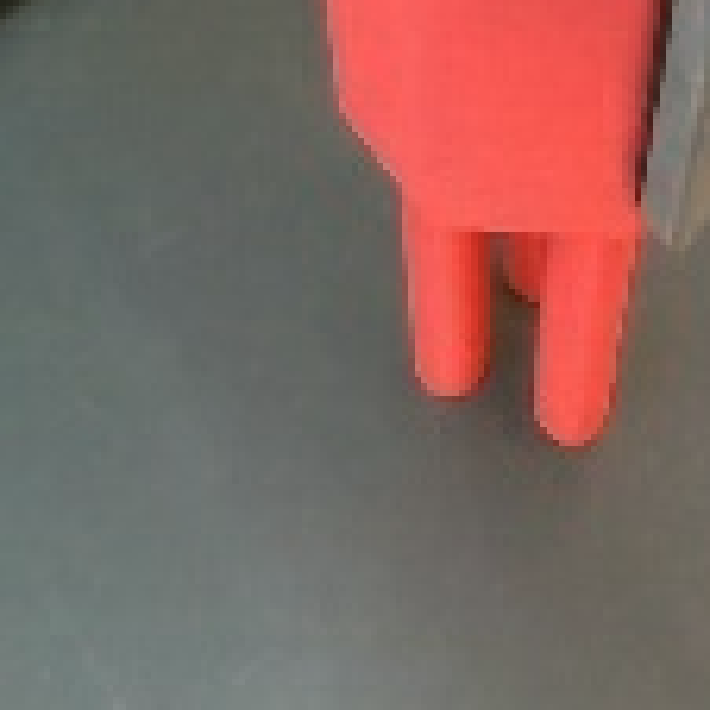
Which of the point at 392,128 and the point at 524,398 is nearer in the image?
the point at 392,128

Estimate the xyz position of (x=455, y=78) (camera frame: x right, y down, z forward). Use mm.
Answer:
(13, -27, 128)

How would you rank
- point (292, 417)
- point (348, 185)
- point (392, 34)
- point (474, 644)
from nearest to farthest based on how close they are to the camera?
point (392, 34), point (474, 644), point (292, 417), point (348, 185)

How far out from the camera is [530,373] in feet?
0.672

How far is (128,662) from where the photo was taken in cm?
19.1

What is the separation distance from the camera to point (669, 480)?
0.631 feet

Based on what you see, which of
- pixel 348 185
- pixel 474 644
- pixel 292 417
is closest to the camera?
pixel 474 644

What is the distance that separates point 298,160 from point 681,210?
0.122 metres

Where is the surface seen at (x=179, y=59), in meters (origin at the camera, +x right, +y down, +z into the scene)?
(-0.043, -0.055, 0.248)

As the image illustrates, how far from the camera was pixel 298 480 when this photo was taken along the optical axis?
20.1cm

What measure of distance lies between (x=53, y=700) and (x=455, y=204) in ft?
0.340

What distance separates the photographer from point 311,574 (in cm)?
19.3

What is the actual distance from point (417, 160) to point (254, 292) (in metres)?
0.085

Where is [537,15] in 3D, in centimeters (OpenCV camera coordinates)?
(2.3, -3.2, 12.0)

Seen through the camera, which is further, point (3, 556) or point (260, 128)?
point (260, 128)

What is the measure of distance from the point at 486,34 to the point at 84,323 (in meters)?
0.125

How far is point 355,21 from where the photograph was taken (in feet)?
0.460

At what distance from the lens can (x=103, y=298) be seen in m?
0.223

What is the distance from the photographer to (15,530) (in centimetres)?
20.4

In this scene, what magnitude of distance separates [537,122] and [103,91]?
5.74 inches

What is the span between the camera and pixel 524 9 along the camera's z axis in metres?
0.119

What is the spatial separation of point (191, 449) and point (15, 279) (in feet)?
0.176

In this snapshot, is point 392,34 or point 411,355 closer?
point 392,34
